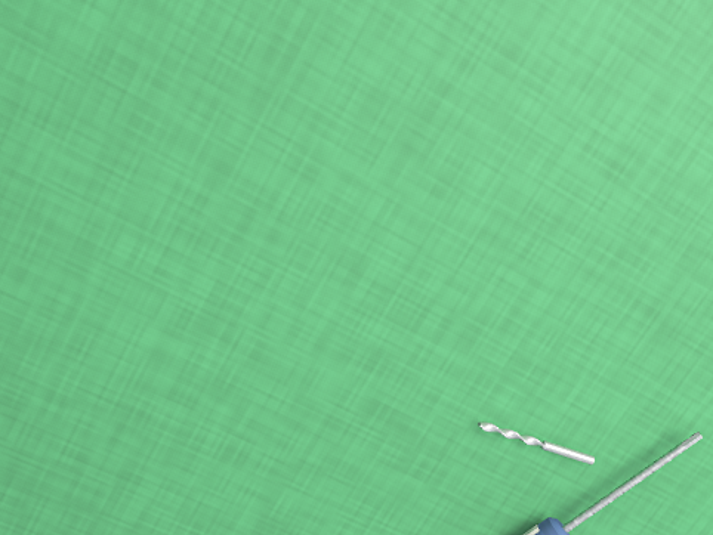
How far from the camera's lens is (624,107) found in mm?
354

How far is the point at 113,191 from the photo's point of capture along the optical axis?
13.74 inches

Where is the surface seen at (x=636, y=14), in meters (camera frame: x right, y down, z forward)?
(0.118, -0.106, 0.343)

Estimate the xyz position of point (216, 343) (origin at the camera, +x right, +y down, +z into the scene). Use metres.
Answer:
(-0.064, 0.035, 0.372)

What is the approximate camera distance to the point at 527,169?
0.36 meters

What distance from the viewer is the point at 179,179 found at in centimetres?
35.0

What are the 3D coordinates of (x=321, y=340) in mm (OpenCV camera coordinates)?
(-16, 34, 375)

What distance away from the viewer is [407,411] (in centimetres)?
38.9

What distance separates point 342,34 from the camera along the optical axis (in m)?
0.34

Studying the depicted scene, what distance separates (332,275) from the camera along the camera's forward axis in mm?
367

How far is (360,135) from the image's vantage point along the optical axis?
35.0cm

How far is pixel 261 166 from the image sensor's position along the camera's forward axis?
13.79 inches
